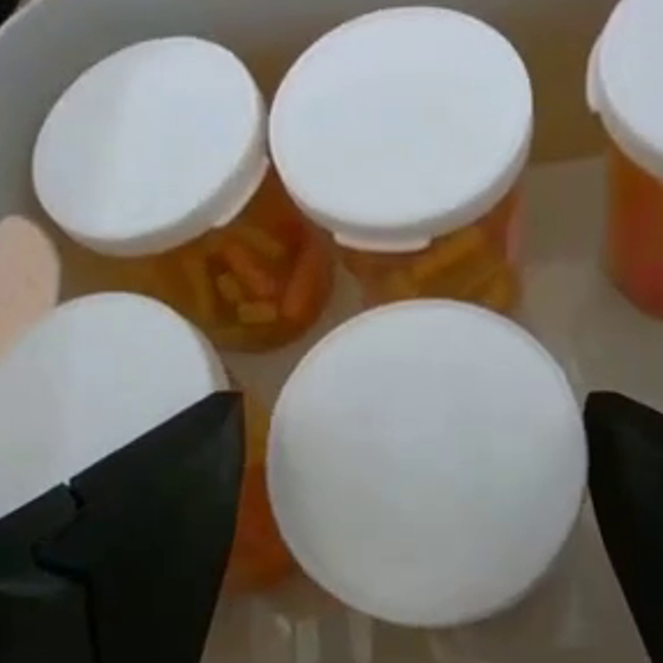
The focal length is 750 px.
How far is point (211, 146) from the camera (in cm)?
13.6
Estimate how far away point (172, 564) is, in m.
0.062
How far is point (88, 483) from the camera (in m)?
0.073
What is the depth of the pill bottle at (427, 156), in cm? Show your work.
True span ~ 4.4 cm
Edge pixels: (274, 149), (525, 162)
Span in pixels = sqrt((525 - 274)**2 + (162 - 149)**2) = 251 px
Distance from the camera = focal length * true span / span in pixels = 750 * 4.4 / 251 = 13.1 cm
